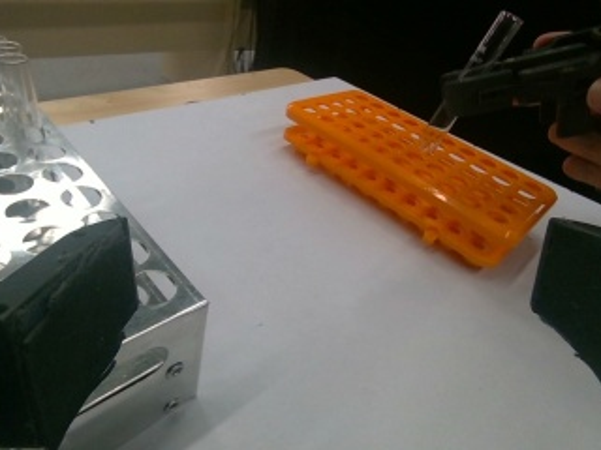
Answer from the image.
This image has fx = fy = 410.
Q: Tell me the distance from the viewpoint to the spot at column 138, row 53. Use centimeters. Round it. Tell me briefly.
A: Estimated at 160 centimeters.
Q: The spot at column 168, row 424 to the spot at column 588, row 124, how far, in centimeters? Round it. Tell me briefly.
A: Somewhere around 30 centimeters.
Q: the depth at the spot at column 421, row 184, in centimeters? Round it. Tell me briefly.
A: Its depth is about 34 centimeters.
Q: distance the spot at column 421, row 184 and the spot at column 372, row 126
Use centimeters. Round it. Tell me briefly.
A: roughly 10 centimeters
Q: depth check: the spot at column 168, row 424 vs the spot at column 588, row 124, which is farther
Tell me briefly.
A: I think the spot at column 588, row 124.
